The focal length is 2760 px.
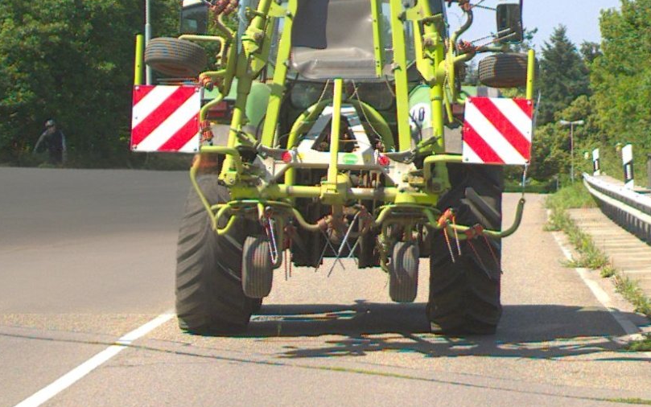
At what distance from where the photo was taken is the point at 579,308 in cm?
2245

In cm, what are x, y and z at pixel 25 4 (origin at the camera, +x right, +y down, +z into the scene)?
(-750, -495, 6907)

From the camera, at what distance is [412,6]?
57.2 feet

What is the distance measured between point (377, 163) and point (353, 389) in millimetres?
2144

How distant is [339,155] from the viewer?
689 inches

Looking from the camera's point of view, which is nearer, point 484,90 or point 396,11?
point 396,11

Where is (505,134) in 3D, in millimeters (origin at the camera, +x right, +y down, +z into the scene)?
(1095, -415, 16723)

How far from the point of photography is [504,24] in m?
17.3

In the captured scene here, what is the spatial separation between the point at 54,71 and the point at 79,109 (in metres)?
4.57

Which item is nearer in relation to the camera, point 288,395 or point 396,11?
point 288,395

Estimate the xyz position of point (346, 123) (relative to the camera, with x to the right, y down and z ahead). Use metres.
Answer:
(0.14, -0.52, 18.03)

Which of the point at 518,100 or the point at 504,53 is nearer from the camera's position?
the point at 504,53

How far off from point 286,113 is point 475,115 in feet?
5.15

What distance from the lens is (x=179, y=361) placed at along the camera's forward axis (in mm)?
17586

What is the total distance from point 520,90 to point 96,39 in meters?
52.7

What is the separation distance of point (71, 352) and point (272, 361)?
146 cm

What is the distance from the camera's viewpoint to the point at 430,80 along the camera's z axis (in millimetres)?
17518

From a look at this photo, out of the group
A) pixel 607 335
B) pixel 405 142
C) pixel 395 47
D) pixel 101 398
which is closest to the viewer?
pixel 101 398

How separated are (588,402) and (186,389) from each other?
7.68 ft

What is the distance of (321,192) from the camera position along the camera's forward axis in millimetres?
17457

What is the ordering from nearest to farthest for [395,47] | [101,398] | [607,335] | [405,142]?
[101,398]
[395,47]
[405,142]
[607,335]

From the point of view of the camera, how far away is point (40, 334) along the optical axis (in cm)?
1984

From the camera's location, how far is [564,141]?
16.6 m
